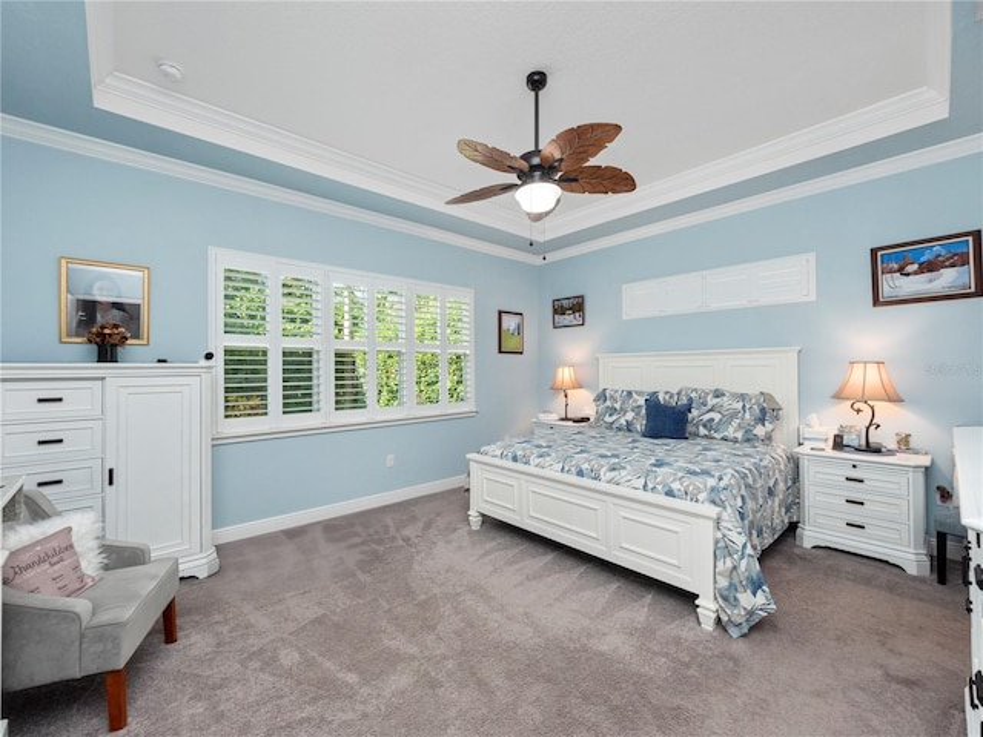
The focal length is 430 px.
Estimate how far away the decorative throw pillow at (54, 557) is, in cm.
165.6
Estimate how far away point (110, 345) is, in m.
2.70
